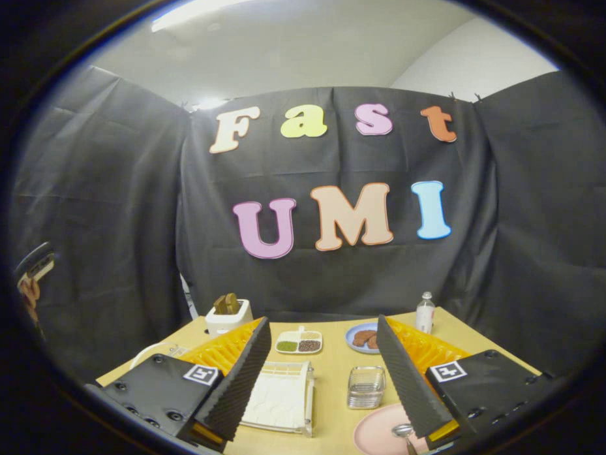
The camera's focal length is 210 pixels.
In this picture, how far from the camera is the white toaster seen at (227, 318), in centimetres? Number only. 57.7
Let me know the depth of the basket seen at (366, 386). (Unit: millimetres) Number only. 351
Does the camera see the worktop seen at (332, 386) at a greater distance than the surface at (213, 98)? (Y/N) N
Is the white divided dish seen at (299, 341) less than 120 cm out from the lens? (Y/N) Y
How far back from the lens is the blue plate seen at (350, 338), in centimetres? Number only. 64.5
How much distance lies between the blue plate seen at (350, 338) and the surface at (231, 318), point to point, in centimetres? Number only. 41.3
